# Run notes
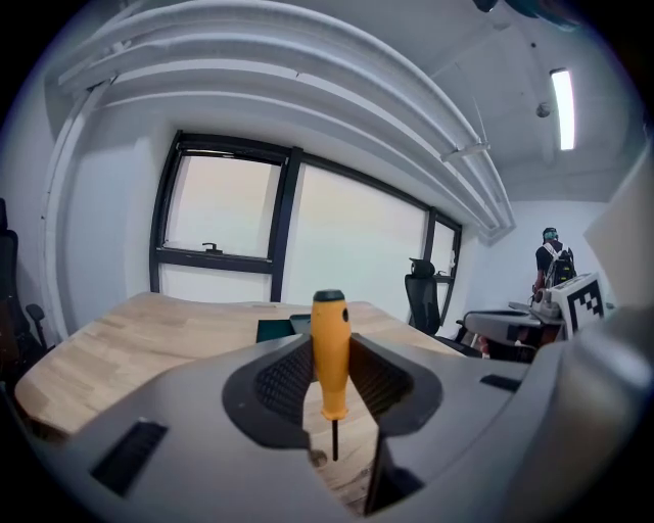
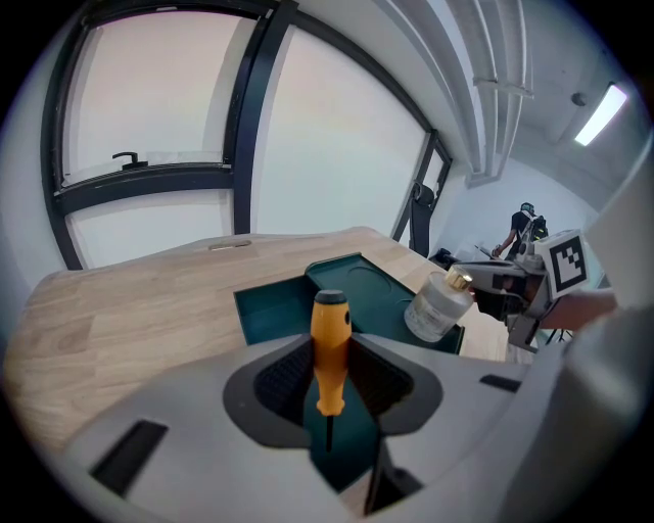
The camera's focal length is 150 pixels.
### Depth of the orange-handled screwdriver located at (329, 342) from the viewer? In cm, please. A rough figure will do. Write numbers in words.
ten centimetres

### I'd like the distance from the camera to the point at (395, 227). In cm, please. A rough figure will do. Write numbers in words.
one hundred sixty-six centimetres

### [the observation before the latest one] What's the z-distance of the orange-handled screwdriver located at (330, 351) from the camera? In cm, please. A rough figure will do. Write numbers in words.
ten centimetres

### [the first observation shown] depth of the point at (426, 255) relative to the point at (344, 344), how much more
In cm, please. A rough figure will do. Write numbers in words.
one hundred fifty centimetres

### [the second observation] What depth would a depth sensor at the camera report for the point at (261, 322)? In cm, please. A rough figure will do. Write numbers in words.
twenty-one centimetres

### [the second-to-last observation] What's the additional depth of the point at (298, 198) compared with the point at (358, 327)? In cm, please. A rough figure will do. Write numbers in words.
forty-three centimetres

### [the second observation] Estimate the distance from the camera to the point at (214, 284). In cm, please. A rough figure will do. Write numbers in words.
twenty-five centimetres

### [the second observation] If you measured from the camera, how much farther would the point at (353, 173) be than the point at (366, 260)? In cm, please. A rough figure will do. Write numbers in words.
sixty-four centimetres

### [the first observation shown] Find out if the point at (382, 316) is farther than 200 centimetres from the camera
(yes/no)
no

